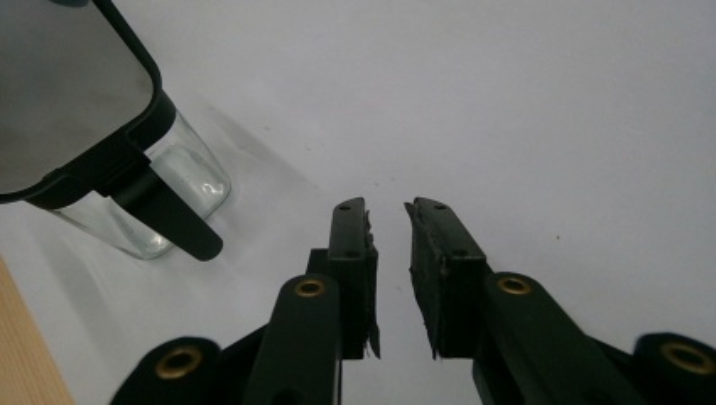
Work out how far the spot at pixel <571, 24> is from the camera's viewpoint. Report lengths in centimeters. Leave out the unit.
26.6

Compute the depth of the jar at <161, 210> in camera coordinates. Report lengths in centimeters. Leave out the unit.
15.5

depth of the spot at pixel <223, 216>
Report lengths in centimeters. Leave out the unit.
22.3

